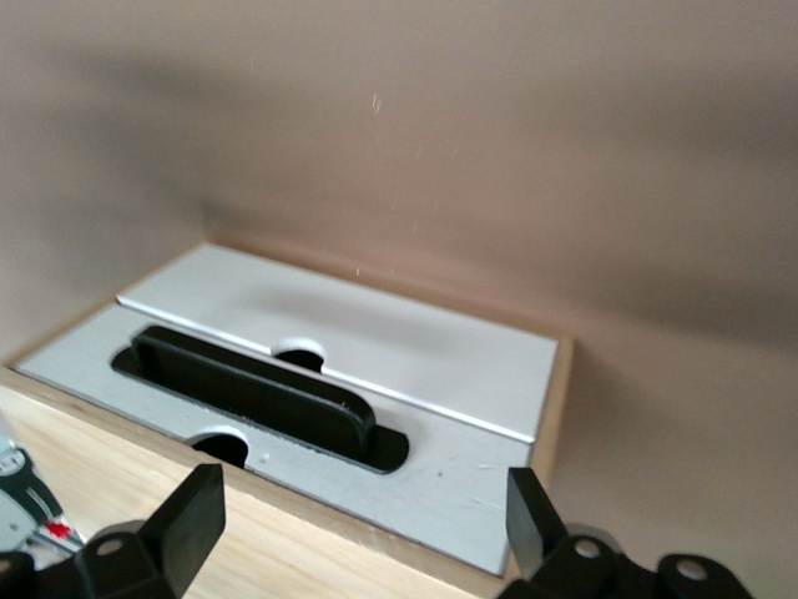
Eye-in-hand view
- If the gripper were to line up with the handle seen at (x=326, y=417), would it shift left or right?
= left
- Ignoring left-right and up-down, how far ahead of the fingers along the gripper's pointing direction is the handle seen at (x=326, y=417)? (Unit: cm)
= 9.2
